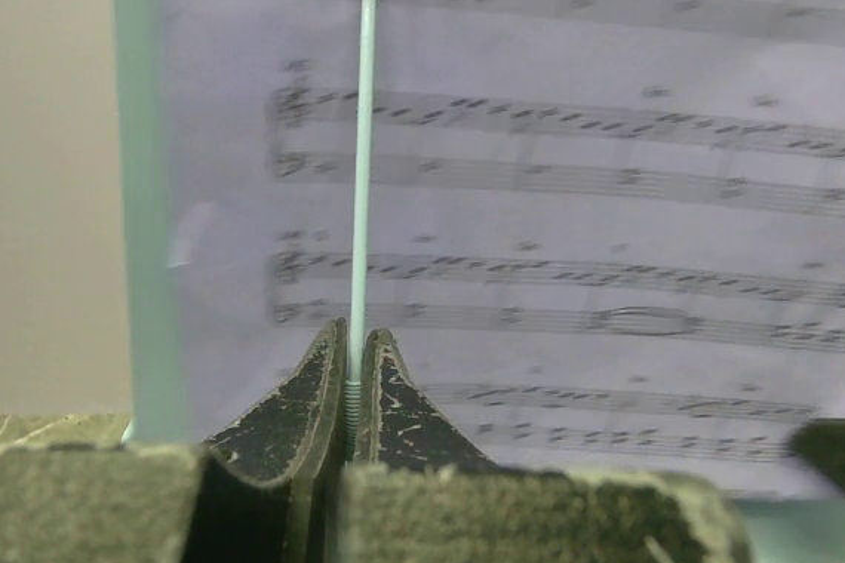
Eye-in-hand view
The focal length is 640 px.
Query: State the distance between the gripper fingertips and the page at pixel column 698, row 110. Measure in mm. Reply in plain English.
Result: The straight-line distance between the gripper tips and the page at pixel column 698, row 110 is 103 mm.
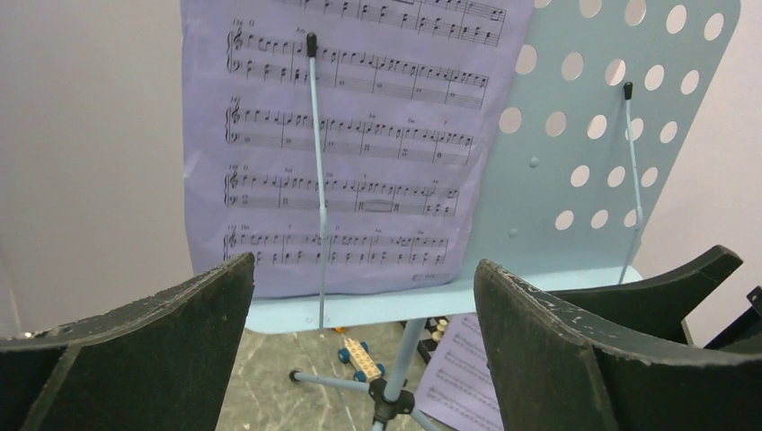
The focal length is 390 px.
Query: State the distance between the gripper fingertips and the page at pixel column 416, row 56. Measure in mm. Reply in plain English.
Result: The straight-line distance between the gripper tips and the page at pixel column 416, row 56 is 157 mm.
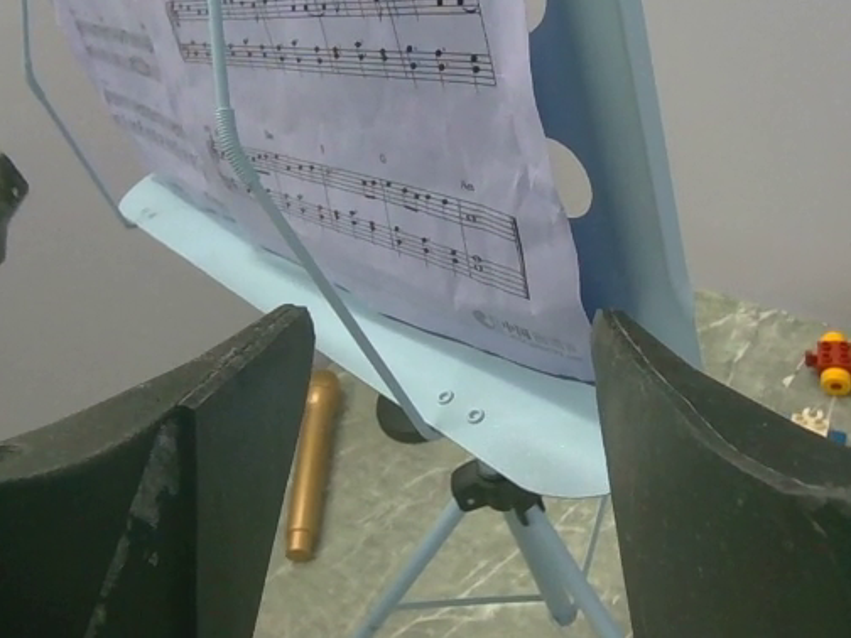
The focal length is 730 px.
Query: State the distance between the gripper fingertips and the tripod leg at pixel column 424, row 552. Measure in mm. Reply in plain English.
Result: The straight-line distance between the gripper tips and the tripod leg at pixel column 424, row 552 is 403 mm.
